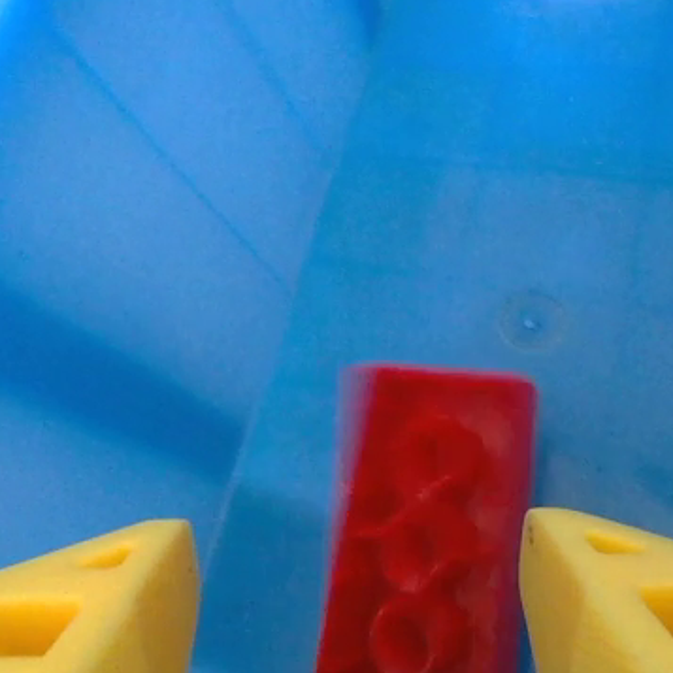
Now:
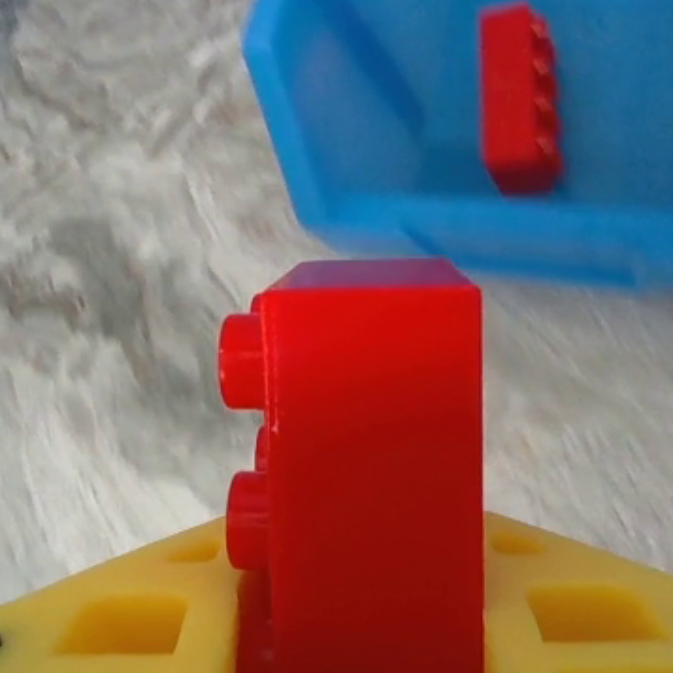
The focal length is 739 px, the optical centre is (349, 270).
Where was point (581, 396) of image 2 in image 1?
out of view
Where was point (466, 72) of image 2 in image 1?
[320, 360]
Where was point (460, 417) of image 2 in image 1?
moved
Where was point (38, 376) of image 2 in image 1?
out of view
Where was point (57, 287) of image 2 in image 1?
out of view
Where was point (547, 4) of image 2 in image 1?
[457, 261]
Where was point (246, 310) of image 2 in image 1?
out of view
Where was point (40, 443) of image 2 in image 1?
out of view
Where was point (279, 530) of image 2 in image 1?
moved
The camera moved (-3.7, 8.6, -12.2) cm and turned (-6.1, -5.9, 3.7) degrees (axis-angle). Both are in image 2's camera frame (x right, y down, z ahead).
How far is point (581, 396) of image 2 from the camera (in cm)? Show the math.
Same point in image 1: out of view, so can't triangulate
Estimated depth ≈ 25.2 cm
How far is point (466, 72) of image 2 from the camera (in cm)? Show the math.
Same point in image 1: (320, 360)
Lens distortion: small
With the camera's turn undone = (320, 360) rotated by (6.1, 5.9, -3.7) degrees = (399, 280)
Disparity in y = 280 - 72 = 208 px
Pixels from centre = 280 - 270 = 10 px
Depth = (focal length * move down - pixels from centre * move ahead) / disparity = (739 * 8.6 - 10 * (-12.2)) / 208 = (6355.4 - (-122)) / 208 = 6477.4 / 208 = 31.1 cm
